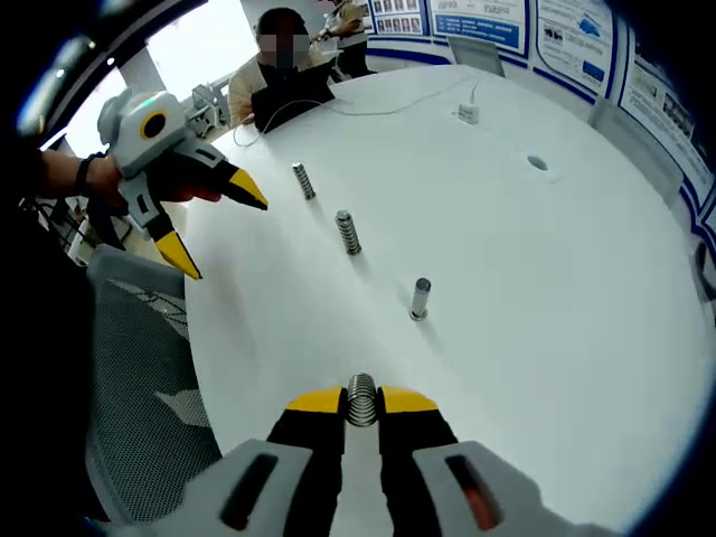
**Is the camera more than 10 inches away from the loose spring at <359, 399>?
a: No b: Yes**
a

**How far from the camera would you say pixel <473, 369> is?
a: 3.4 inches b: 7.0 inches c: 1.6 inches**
b

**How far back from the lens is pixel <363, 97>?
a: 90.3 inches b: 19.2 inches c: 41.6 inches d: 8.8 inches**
b

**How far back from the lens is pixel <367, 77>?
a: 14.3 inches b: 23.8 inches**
b

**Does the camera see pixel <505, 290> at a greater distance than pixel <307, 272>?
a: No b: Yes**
a

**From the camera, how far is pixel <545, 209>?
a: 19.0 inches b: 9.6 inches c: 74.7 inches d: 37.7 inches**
b

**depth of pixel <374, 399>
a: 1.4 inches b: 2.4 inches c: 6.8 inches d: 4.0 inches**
d

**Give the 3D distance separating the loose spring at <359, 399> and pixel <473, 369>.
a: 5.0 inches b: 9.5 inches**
a

